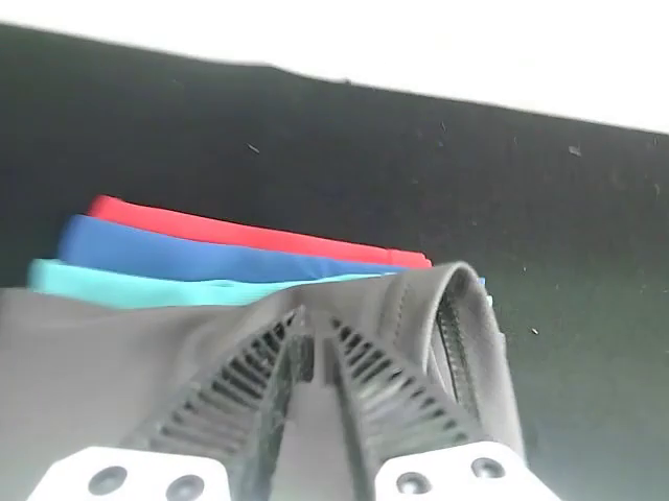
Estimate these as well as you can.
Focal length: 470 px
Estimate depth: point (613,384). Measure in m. ~0.267 m
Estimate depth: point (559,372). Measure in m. ~0.262 m
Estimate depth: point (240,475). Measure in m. ~0.072 m
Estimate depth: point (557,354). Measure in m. ~0.265 m
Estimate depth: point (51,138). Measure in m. ~0.241 m
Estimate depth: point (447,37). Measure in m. ~0.331 m
